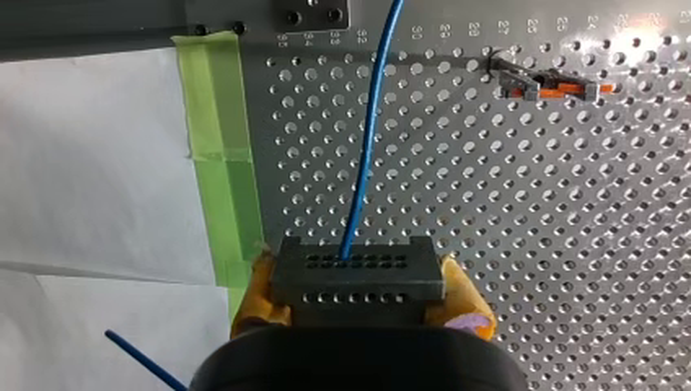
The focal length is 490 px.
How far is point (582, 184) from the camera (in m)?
0.378
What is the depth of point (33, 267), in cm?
48.0
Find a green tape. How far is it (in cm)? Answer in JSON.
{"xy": [209, 62], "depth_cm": 38.0}
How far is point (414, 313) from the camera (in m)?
0.121
